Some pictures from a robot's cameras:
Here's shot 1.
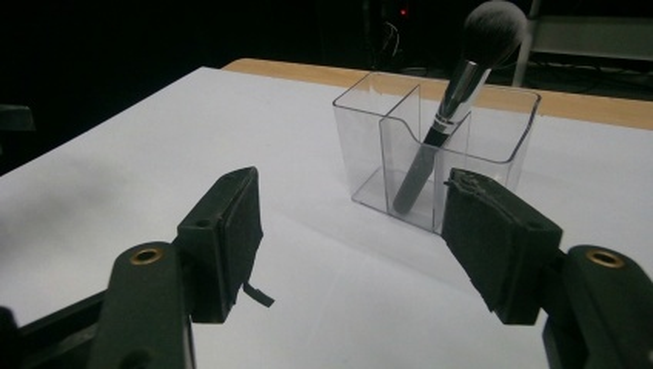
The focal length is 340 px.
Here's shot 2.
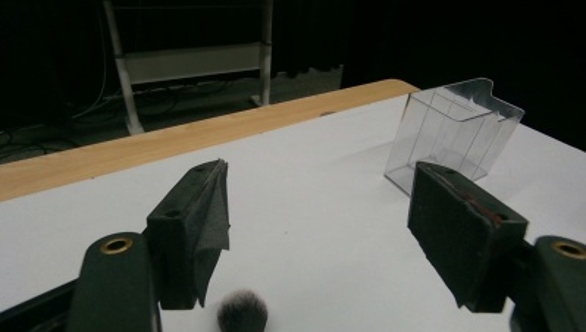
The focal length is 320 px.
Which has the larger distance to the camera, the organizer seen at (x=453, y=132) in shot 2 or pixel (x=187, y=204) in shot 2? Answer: The organizer seen at (x=453, y=132) in shot 2
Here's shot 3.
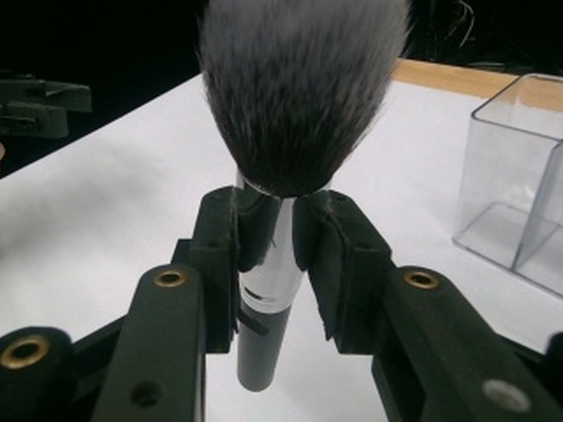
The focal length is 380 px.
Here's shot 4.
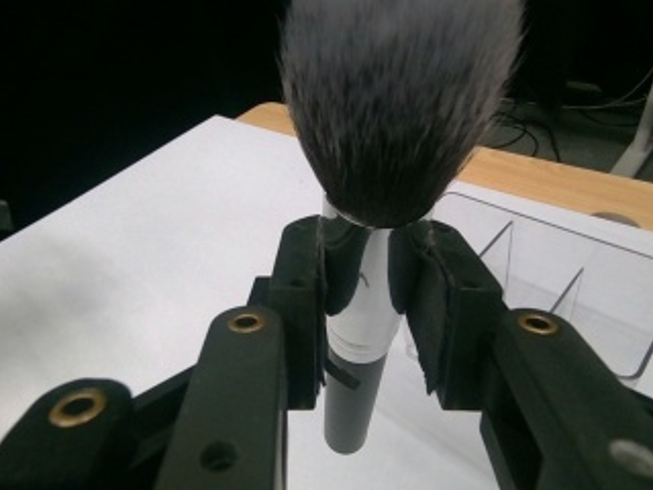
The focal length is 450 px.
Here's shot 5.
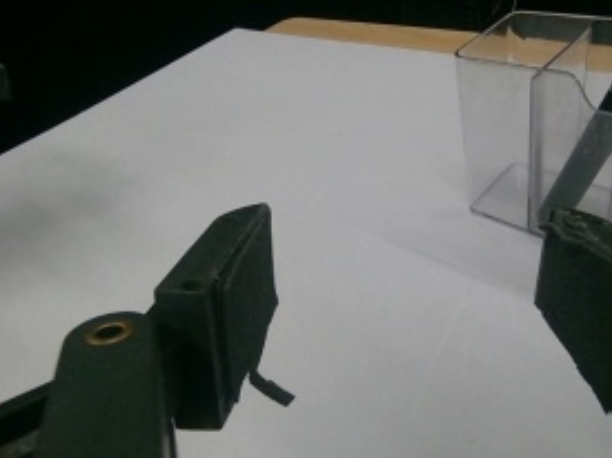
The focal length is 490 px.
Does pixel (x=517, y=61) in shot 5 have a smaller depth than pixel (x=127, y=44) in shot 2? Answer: Yes
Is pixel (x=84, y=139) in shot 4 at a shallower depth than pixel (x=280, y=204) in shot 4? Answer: No
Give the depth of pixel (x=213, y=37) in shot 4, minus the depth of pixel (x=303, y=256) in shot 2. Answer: 989 millimeters
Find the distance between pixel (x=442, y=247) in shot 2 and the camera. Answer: 85 millimeters
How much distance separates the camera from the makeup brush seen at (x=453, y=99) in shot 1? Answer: 229 millimeters
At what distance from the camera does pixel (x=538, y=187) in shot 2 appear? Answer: 381 millimeters
